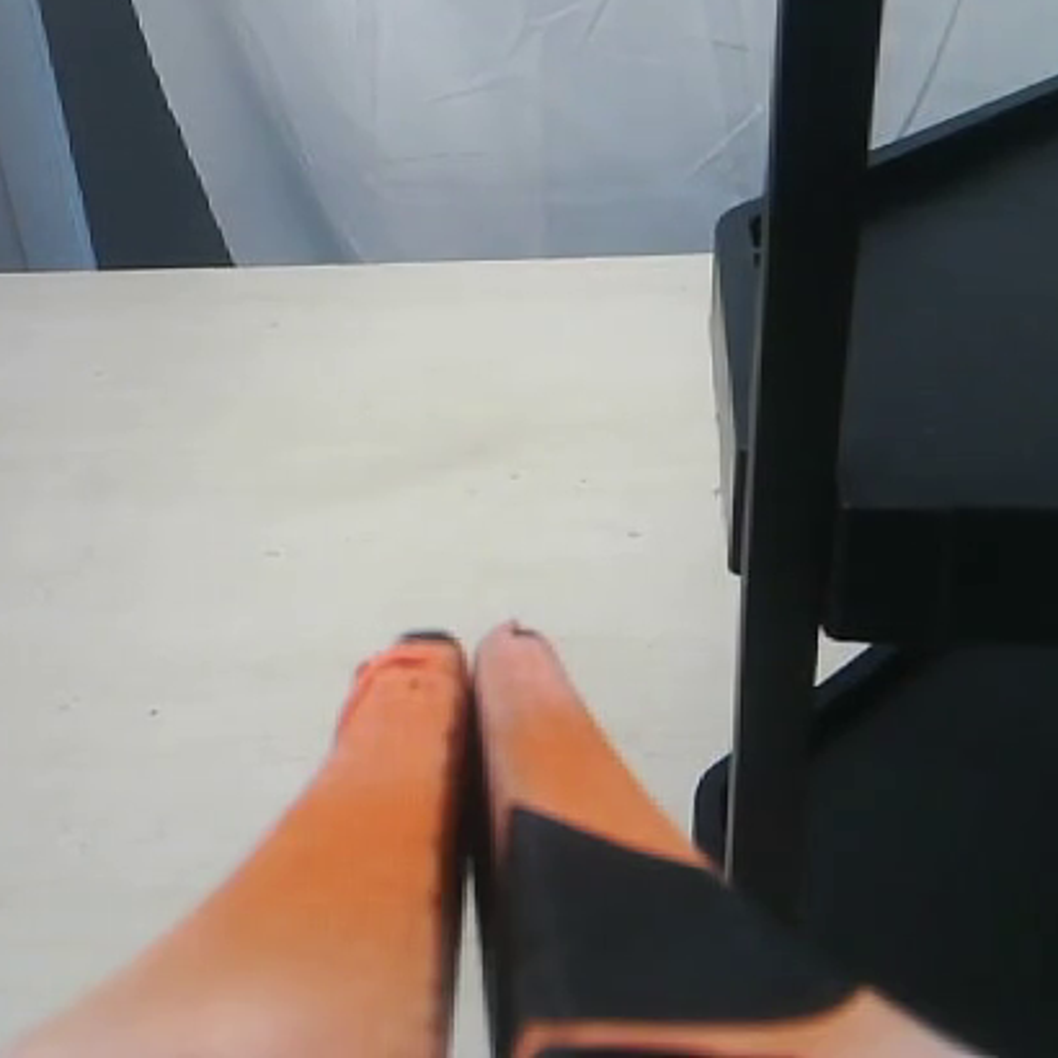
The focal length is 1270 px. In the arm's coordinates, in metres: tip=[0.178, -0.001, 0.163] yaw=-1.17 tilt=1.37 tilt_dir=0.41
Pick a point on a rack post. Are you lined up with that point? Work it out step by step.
Rack post: at (811, 339)
Going straight down, the gripper lands: below the picture
Gap right in the picture ≈ 0.051 m
Gap up in the picture ≈ 0.079 m
Picture right, in the arm's axes = (cos(yaw), sin(yaw)) = (cos(-1.17), sin(-1.17)) = (0.390, -0.921)
Picture up, in the arm's axes = (-sin(yaw), cos(yaw)) = (0.921, 0.390)
Move = gap right · picture right + gap up · picture up = 0.051 · (0.390, -0.921) + 0.079 · (0.921, 0.390) = (0.093, -0.016) m
Goal = tip + move = (0.178, -0.001) + (0.093, -0.016) = (0.271, -0.017) m
Distance to move = √(0.093² + (-0.016)²) = 0.094 m
Lined up (within 0.02 m)? 0.094 ≥ 0.02, so no
